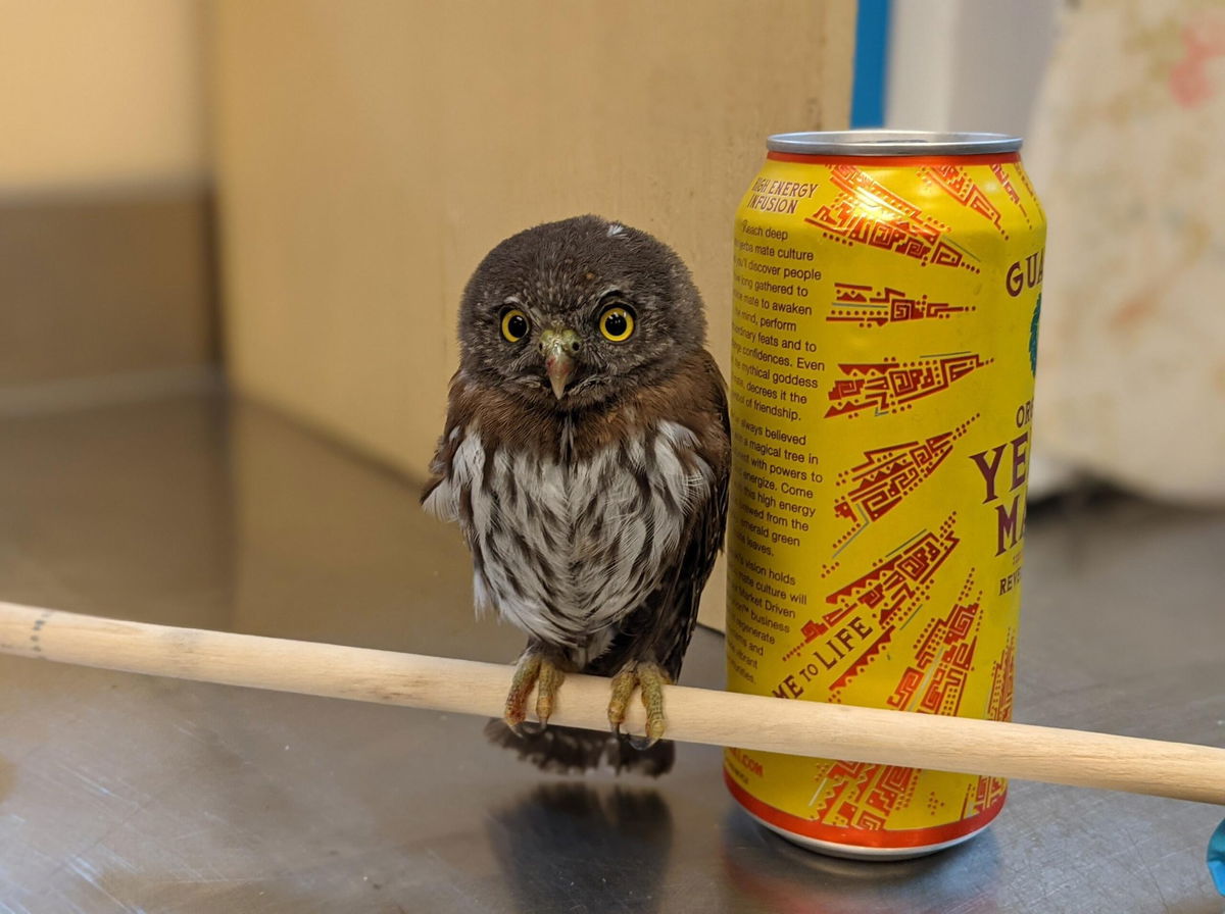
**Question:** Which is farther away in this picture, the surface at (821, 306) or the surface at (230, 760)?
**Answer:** the surface at (230, 760)

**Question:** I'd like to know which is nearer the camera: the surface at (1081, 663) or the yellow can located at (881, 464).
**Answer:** the yellow can located at (881, 464)

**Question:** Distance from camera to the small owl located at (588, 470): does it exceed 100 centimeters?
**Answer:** no

